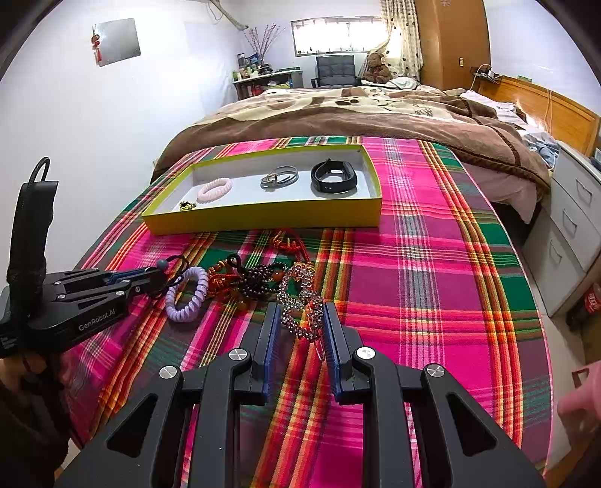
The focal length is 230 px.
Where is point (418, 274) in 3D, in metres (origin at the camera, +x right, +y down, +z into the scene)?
(0.097, 0.019, 0.170)

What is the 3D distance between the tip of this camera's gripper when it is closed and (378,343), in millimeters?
57

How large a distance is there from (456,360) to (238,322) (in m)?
0.159

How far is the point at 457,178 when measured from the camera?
0.268 metres

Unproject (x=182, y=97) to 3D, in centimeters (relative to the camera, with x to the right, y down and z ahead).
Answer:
(-101.4, -135.2, 148.9)

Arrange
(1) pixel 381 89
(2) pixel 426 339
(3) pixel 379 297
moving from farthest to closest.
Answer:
(1) pixel 381 89 > (3) pixel 379 297 > (2) pixel 426 339

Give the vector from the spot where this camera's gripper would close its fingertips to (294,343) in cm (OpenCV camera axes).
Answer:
(-0.4, 2.5, 1.7)

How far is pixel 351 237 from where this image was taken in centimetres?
21.1

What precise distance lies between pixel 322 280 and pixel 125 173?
1649 mm

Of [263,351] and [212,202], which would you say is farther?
[212,202]

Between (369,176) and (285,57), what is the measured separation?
118.96 inches

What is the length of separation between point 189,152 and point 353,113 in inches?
26.39

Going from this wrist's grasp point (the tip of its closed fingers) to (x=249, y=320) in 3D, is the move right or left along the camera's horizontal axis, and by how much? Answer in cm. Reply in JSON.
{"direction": "left", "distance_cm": 3.7}

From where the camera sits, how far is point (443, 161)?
309 millimetres

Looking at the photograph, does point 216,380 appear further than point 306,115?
No

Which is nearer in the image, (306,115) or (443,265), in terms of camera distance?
(443,265)

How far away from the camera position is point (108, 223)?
110.7 centimetres

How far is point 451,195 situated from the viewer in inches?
9.48

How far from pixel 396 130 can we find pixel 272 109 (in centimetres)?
56.5

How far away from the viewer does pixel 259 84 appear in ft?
7.339

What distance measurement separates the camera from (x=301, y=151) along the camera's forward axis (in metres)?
0.316

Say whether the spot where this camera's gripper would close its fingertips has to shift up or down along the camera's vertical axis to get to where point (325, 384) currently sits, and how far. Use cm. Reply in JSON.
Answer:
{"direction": "down", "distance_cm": 4.4}

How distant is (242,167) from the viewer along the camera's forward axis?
1.111 ft

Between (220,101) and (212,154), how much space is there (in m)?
2.177

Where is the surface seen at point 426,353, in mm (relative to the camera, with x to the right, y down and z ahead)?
(84, 67, 124)

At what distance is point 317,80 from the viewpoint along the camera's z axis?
2136 mm

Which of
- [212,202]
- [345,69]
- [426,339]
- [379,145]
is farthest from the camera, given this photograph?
[345,69]
